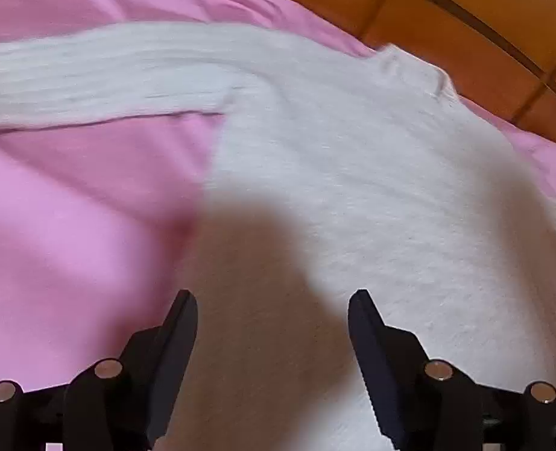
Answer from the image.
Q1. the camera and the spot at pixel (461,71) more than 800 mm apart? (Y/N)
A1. N

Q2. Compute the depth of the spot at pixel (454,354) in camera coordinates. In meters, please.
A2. 0.225 m

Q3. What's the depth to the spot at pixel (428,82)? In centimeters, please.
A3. 45.3 cm

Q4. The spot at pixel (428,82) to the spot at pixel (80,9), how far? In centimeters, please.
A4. 45.0 cm

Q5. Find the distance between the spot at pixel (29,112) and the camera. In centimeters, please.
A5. 21.9 cm

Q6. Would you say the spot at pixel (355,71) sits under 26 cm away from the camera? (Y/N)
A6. N

